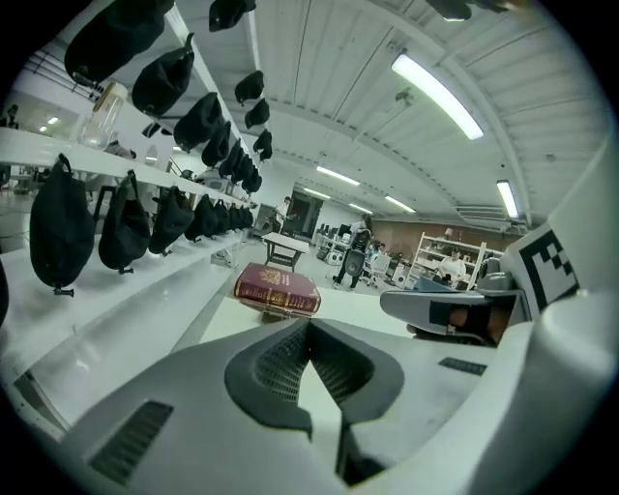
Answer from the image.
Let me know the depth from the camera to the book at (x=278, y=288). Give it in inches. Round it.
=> 14 inches
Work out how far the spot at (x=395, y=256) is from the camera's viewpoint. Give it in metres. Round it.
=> 4.63 metres
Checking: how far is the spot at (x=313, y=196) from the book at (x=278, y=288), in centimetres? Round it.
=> 487 centimetres
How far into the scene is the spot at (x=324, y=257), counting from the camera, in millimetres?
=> 4970 millimetres
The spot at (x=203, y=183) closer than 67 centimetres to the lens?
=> no
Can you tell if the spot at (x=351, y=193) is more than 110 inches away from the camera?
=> yes
